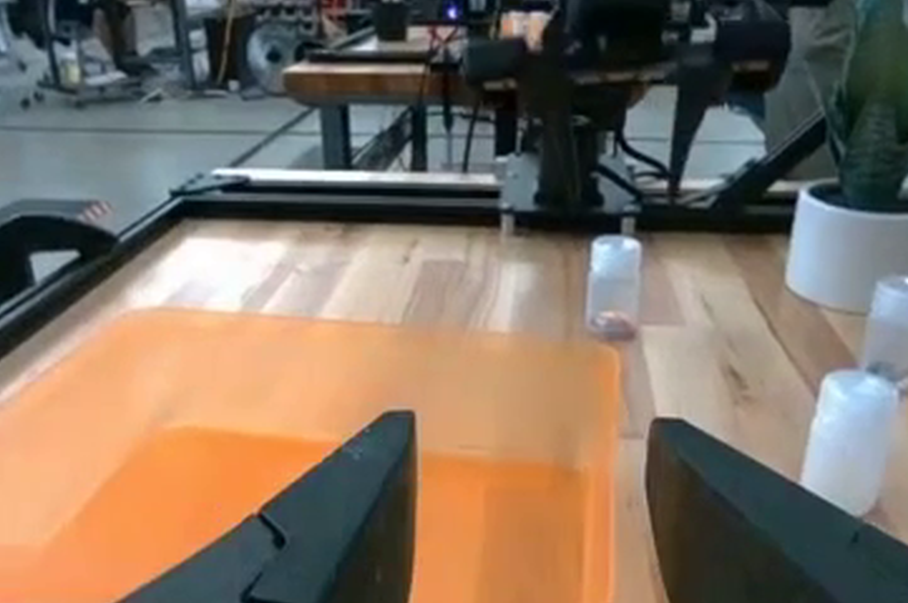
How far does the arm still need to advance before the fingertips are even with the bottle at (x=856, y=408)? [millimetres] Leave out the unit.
223
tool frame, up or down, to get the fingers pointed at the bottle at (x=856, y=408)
down
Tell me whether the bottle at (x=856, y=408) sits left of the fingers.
No
